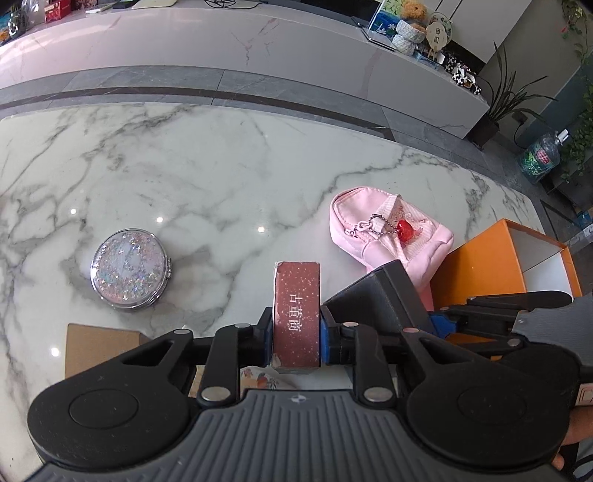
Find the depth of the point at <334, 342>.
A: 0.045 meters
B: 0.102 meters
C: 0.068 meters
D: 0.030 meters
B: 0.102 meters
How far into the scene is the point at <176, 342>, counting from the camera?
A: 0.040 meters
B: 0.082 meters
B: 0.082 meters
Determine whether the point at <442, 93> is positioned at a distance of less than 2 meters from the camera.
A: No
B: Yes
B: Yes
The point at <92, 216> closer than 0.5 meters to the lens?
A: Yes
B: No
A: Yes
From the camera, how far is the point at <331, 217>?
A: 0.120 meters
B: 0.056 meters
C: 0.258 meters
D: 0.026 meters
C: 0.258 meters
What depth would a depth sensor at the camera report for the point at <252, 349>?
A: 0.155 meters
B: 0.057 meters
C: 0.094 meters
C: 0.094 meters
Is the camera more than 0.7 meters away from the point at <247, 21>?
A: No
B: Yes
B: Yes
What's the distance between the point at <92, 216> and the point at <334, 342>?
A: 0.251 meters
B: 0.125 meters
A: 0.251 meters
